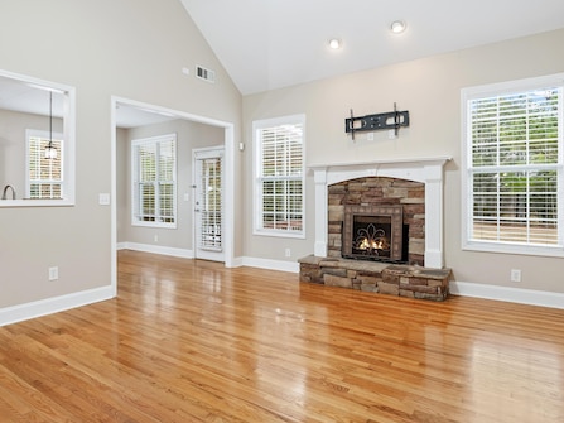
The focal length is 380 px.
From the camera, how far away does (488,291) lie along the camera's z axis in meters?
4.73

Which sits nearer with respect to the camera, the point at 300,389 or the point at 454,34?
the point at 300,389

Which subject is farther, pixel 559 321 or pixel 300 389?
pixel 559 321

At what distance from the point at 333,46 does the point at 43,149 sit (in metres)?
5.72

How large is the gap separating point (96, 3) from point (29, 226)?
2.59 metres

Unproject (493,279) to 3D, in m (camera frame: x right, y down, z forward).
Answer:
(2.45, 0.78, 4.71)

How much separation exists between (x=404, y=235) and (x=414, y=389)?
292cm

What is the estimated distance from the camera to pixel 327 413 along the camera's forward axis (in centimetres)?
216

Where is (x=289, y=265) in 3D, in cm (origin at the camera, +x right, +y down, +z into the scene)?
(10, 85, 616)

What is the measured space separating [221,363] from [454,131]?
390 centimetres

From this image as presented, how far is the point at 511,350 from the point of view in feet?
10.4

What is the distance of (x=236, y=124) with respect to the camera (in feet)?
21.0

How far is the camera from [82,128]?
13.2 feet

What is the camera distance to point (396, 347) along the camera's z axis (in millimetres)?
3138

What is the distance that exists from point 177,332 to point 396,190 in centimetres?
334

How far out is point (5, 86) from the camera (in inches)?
190

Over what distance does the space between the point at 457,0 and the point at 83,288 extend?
5231mm

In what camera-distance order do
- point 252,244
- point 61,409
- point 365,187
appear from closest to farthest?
point 61,409 < point 365,187 < point 252,244

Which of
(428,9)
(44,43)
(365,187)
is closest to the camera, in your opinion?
(44,43)

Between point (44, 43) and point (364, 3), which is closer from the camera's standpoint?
point (44, 43)

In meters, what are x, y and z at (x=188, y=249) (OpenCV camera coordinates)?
(-1.86, 0.74, 7.45)

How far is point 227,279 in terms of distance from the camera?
217 inches

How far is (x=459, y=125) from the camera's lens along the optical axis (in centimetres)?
482
